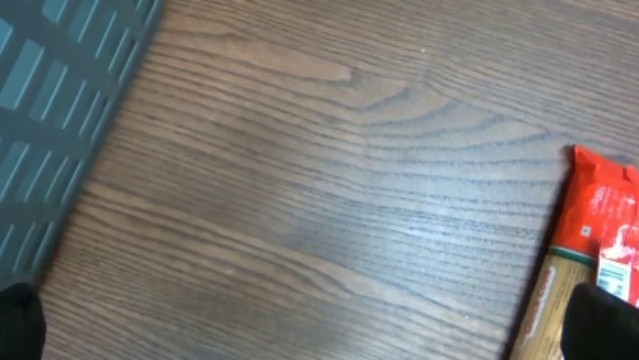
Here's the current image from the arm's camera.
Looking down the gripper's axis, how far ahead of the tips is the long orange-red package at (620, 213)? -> 15.7 centimeters.
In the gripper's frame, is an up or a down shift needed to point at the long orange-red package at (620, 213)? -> Down.
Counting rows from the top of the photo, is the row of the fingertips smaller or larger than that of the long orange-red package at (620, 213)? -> Larger.
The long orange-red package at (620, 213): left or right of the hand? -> Right.
